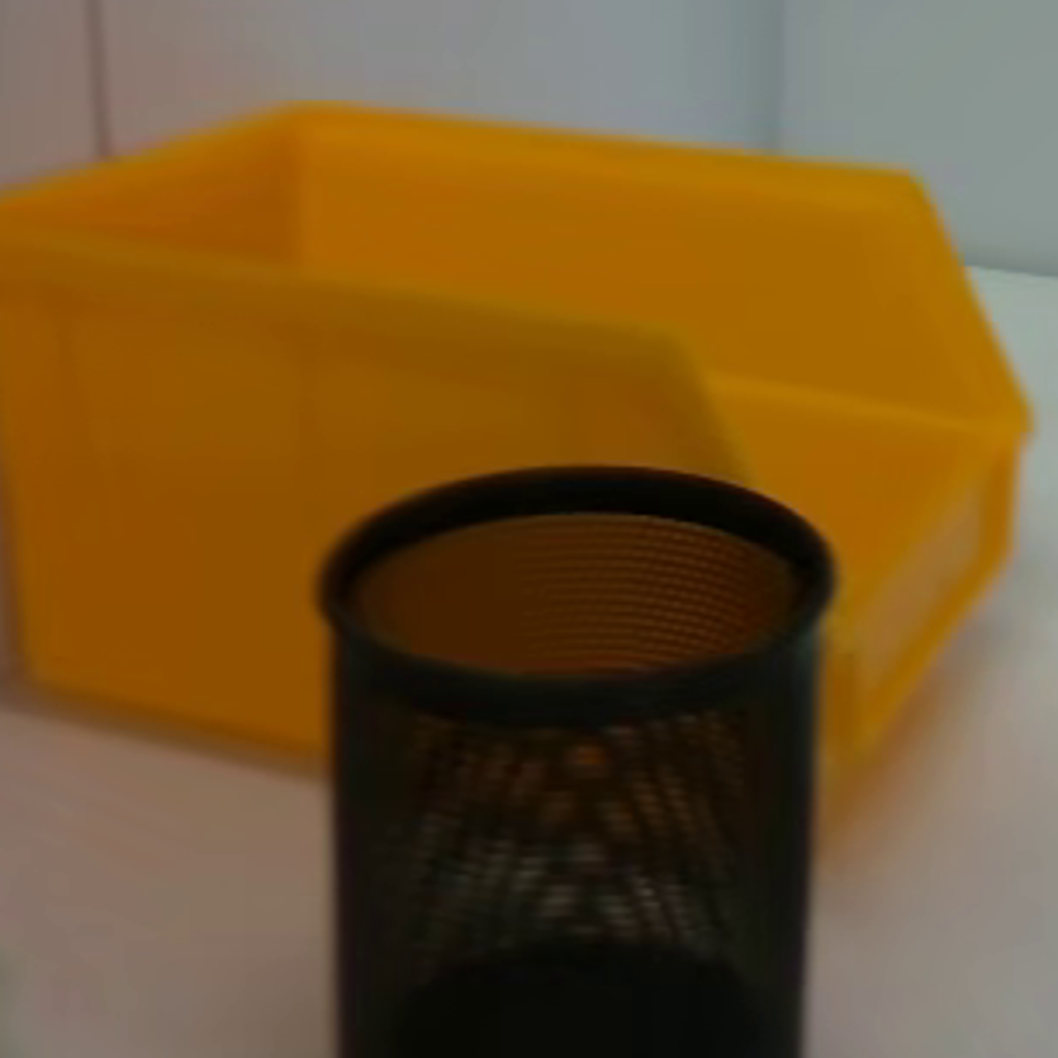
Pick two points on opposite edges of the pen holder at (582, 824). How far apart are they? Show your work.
Actual size ≈ 7.4 cm
Edge pixels: (333, 781), (814, 781)
Apparent size = 814 − 333 = 481 px
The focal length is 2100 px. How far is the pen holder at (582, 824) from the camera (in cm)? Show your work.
Depth = focal length × actual size ÷ apparent size = 2100 × 7.4 ÷ 481 = 32.3 cm
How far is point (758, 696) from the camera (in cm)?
31.6
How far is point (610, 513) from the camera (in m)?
0.377
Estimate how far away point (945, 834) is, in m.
0.458
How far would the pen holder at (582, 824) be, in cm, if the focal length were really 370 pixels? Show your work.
Depth = focal length × actual size ÷ apparent size = 370 × 7.4 ÷ 481 = 5.7 cm
